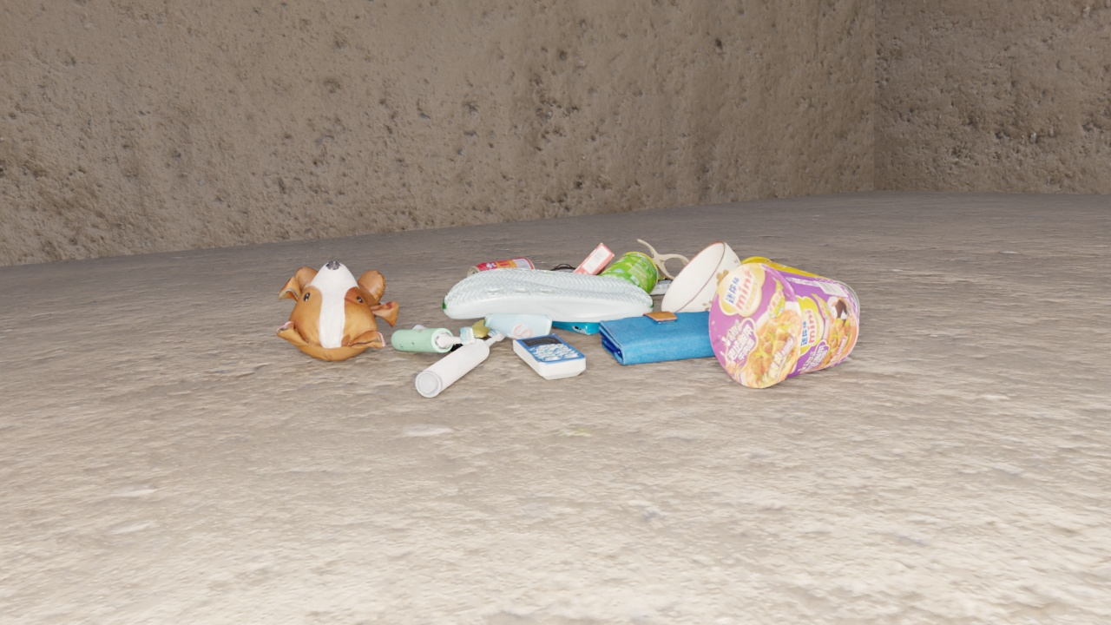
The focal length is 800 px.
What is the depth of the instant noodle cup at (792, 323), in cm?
72.9
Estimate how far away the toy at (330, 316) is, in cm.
95.8
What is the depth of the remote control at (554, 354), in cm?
82.8
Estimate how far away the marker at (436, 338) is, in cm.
97.0
